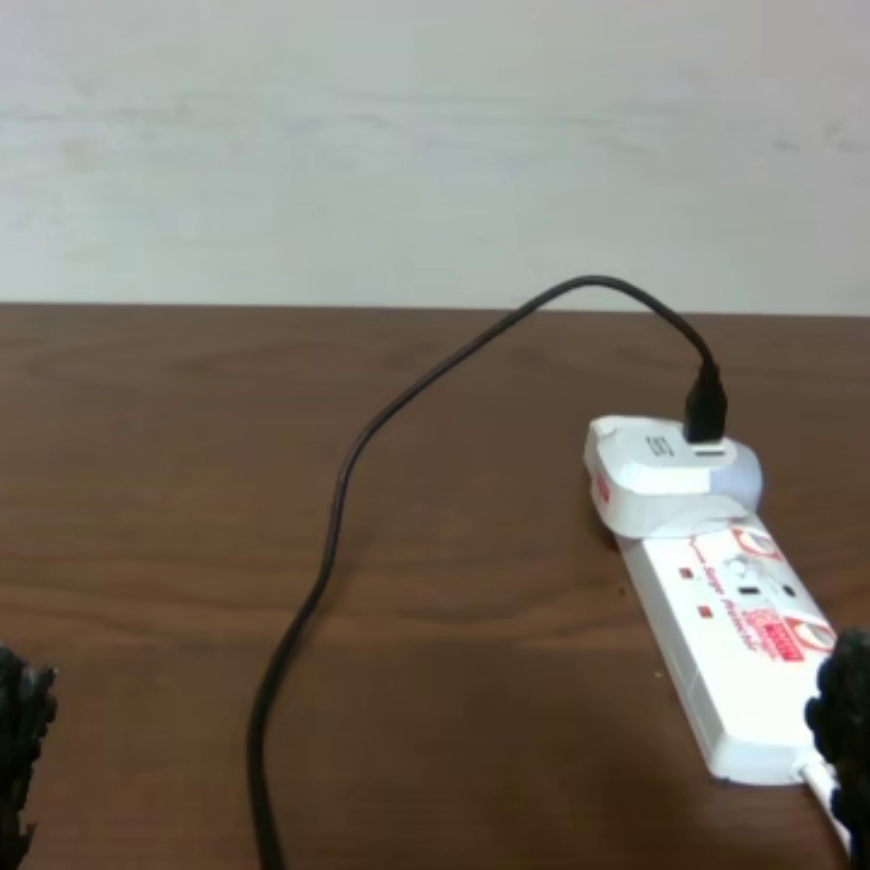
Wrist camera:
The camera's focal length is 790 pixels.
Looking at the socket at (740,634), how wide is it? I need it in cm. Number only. 6
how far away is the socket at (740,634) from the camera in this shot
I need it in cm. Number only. 29
